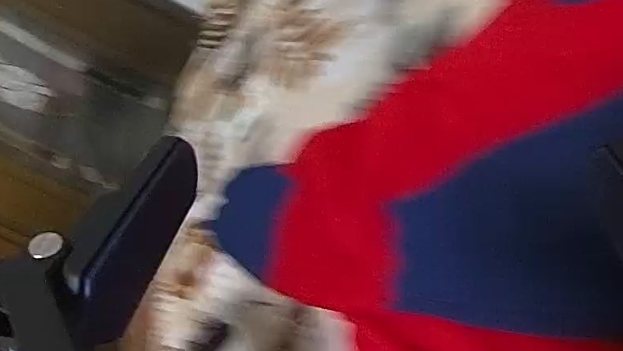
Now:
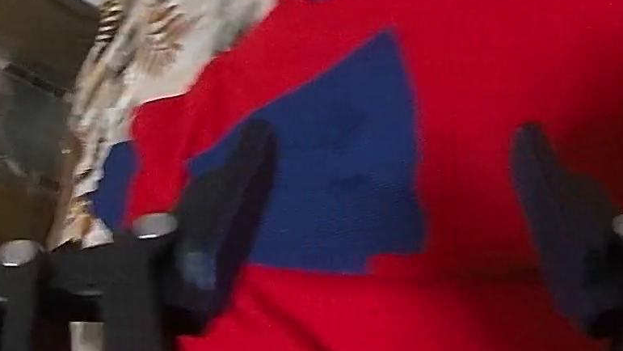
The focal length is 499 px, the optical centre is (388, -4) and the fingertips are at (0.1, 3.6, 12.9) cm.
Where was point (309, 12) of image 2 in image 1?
[562, 19]
